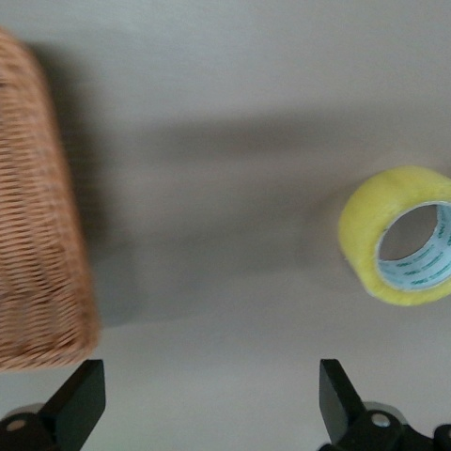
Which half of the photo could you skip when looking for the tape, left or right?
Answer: left
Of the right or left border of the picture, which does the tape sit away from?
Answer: left
